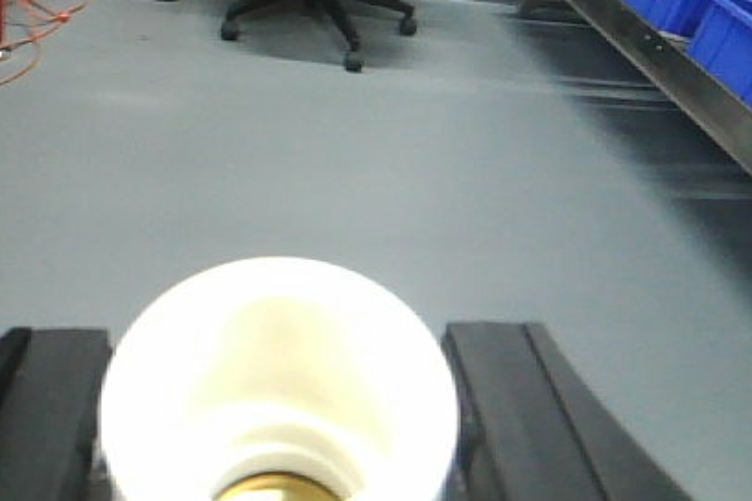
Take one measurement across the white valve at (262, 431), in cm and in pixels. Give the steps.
Actual size ≈ 3.7 cm
Opposite edges: (98, 431), (459, 431)
Apparent size = 459 - 98 = 361 px
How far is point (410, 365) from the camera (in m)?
0.103
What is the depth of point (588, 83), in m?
2.765
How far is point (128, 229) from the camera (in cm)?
182.3
